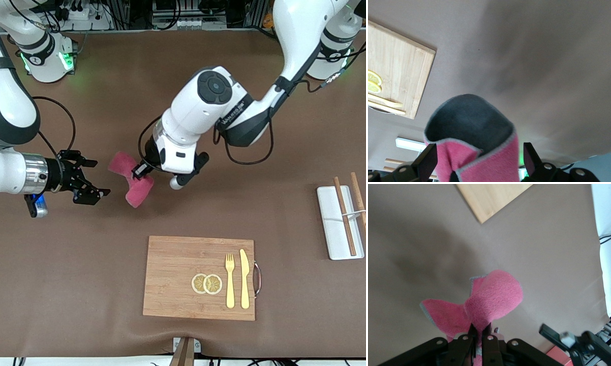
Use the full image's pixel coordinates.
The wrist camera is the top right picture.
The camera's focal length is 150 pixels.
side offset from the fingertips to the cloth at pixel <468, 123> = 2.3 cm to the left.
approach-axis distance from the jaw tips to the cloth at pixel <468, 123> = 7.0 cm.
